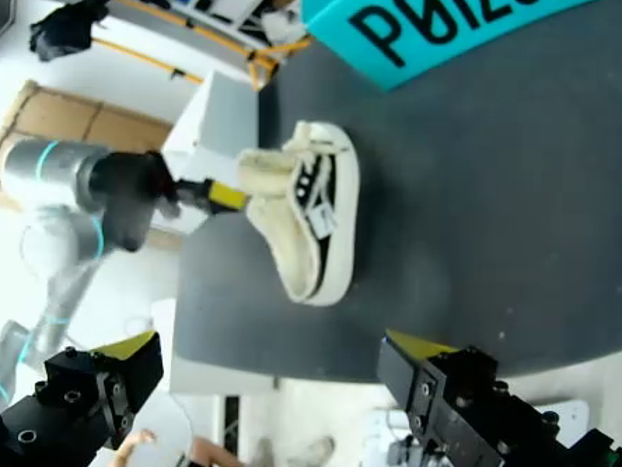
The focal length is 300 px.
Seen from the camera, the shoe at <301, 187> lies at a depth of 33 centimetres.
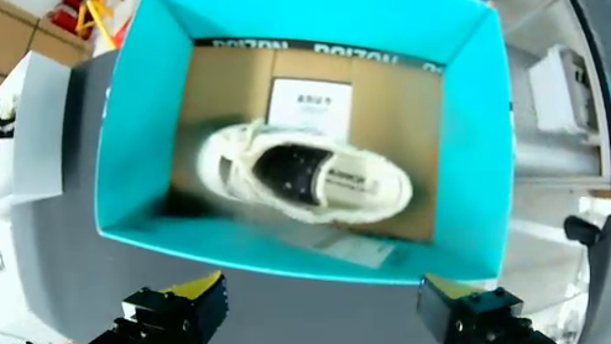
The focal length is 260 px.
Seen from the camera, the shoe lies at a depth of 28 centimetres.
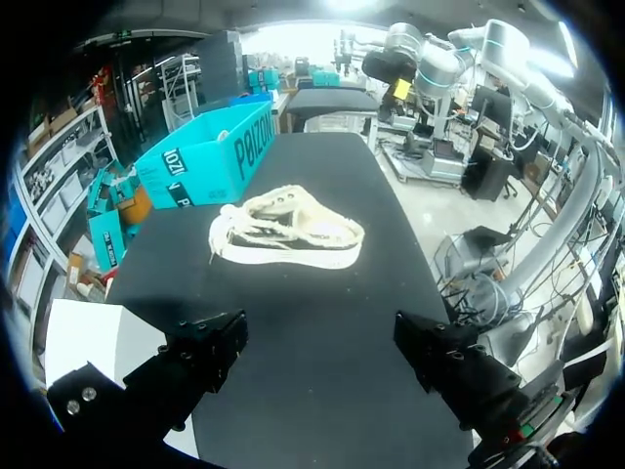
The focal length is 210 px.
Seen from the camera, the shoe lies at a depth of 27 centimetres.
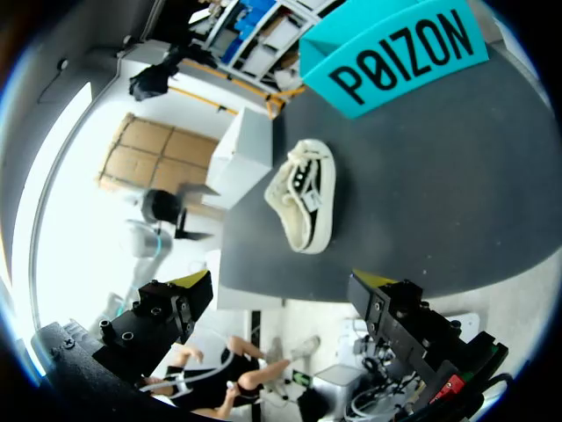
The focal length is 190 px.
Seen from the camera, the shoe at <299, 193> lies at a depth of 33 centimetres.
